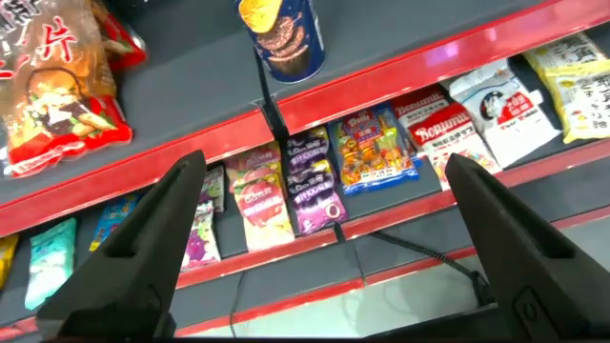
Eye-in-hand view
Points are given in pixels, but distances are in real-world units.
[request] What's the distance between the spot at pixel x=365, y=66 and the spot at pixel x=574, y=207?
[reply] 1036 mm
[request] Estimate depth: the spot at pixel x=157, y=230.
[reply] 85 mm
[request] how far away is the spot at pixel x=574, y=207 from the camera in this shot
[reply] 967 mm
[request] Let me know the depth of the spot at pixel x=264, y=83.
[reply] 364 mm
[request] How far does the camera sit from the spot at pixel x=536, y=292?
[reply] 77 mm
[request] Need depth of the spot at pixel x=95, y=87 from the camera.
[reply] 382 mm
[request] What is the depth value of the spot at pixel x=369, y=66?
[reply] 322 mm
